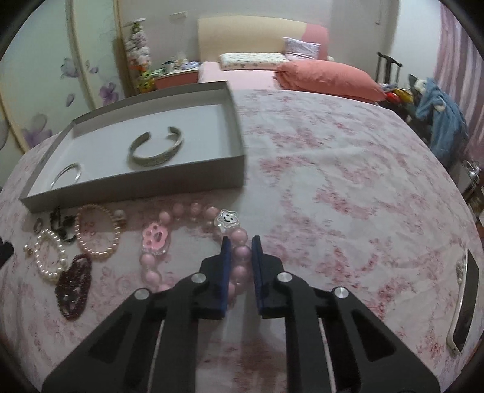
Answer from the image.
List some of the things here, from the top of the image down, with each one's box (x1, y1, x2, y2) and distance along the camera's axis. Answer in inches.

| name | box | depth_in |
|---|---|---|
| white patterned pillow | [283, 37, 321, 59] | 57.8 |
| white patterned pillow | [220, 53, 289, 70] | 53.8 |
| red pillow | [275, 60, 386, 102] | 33.5 |
| gray shallow box | [20, 82, 245, 213] | 7.7 |
| thin silver ring | [128, 126, 184, 167] | 7.1 |
| white pearl bracelet | [74, 204, 121, 259] | 4.7 |

